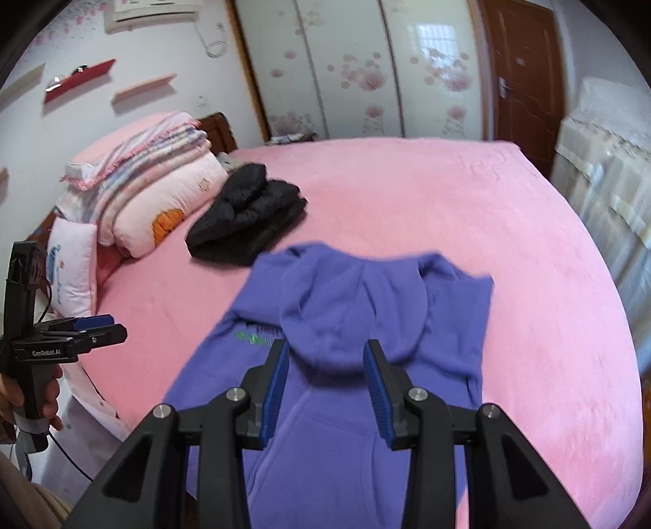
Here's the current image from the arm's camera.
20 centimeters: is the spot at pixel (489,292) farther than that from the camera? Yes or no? yes
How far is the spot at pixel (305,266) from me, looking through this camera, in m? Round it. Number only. 0.46
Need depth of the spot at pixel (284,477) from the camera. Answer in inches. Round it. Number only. 9
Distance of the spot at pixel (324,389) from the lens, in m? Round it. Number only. 0.33
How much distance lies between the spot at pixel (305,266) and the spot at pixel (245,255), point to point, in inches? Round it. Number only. 9
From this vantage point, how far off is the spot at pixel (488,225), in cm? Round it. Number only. 55
